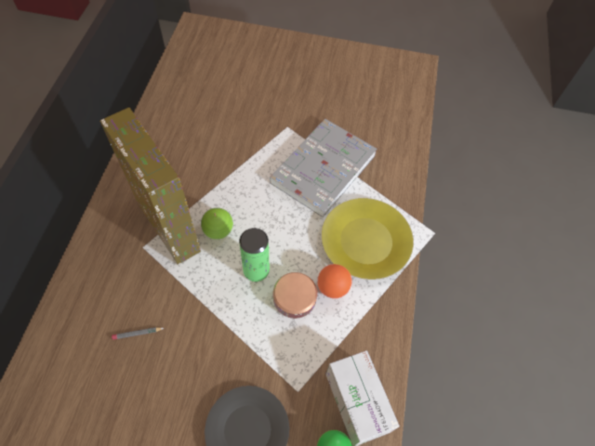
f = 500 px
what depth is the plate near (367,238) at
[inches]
About 41.1 in.
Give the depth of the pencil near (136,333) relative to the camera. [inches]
Around 36.3 in.
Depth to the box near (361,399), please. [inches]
Estimated at 32.1 in.
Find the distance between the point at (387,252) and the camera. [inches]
Its depth is about 40.6 in.
